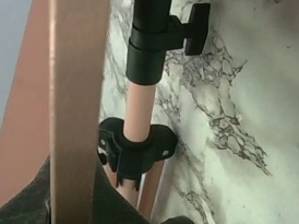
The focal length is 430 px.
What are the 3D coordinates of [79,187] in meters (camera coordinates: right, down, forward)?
(-0.014, 0.014, 0.081)

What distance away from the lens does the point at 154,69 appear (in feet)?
0.878

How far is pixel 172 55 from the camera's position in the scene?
33.7cm

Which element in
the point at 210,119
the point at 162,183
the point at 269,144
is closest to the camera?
the point at 269,144

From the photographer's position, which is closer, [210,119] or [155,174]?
[210,119]

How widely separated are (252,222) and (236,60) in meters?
0.086

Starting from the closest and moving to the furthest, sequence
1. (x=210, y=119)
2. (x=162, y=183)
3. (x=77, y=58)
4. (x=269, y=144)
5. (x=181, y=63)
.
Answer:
1. (x=77, y=58)
2. (x=269, y=144)
3. (x=210, y=119)
4. (x=181, y=63)
5. (x=162, y=183)

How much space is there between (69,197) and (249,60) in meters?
0.164

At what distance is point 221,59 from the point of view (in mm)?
257

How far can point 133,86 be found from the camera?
0.912 ft

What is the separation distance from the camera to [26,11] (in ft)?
2.353

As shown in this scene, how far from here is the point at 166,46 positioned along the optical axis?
0.859 ft

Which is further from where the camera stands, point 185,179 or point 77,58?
point 185,179

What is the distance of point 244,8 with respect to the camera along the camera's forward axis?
22.6 centimetres

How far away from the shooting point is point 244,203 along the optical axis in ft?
0.792

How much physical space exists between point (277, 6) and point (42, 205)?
15.0 cm

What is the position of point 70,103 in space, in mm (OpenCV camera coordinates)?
(-13, -1, 69)

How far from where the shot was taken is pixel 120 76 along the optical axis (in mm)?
520

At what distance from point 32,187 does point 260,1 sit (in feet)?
0.505

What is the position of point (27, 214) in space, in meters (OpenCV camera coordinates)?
(-0.025, 0.021, 0.086)

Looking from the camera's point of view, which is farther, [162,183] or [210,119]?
[162,183]

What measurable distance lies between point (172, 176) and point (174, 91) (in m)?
0.071

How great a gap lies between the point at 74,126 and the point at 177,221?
27.2 centimetres
